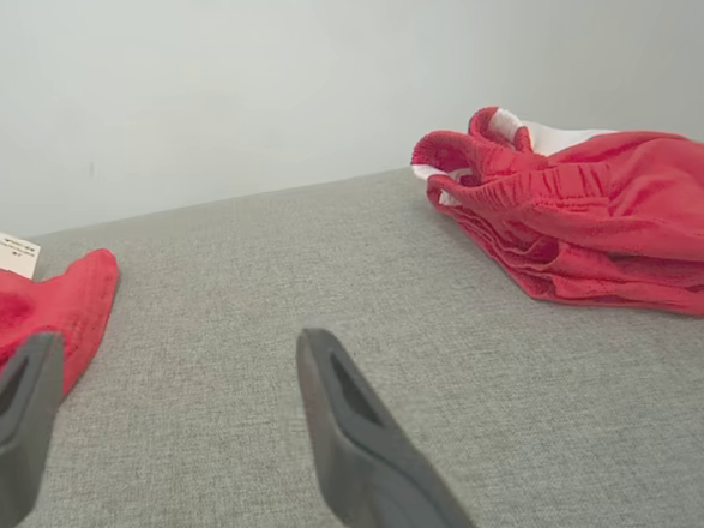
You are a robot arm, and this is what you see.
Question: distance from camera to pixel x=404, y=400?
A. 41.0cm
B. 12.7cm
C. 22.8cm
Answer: C

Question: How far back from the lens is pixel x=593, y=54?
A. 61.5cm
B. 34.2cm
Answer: A

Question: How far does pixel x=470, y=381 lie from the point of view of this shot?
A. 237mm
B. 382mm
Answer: A

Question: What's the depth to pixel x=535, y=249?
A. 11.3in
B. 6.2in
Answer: A

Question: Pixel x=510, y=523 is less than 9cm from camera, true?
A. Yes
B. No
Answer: B

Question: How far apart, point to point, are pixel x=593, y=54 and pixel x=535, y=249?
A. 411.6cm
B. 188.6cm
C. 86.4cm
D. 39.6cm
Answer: D

